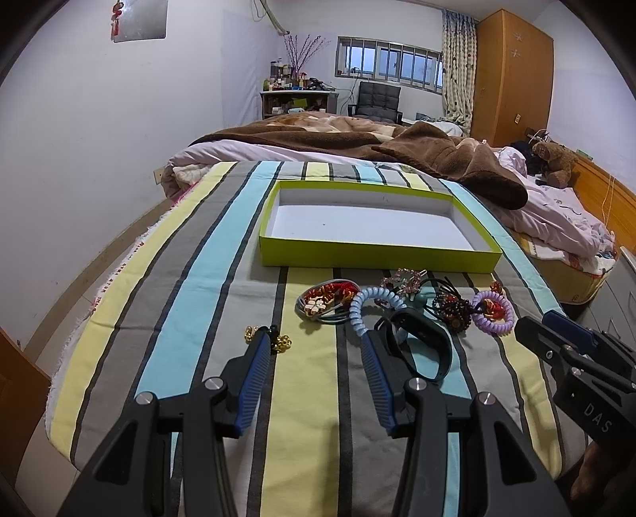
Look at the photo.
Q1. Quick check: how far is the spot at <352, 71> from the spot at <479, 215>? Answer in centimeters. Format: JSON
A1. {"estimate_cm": 271.4}

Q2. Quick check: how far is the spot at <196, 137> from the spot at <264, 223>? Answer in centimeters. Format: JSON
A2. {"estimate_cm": 168.8}

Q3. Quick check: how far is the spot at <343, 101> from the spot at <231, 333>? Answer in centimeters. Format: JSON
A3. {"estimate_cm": 286.4}

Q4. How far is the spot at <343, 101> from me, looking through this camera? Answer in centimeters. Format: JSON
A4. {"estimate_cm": 222.0}

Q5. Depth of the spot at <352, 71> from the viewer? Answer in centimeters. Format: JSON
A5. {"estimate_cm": 200.8}

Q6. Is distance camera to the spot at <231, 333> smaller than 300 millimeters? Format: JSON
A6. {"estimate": true}

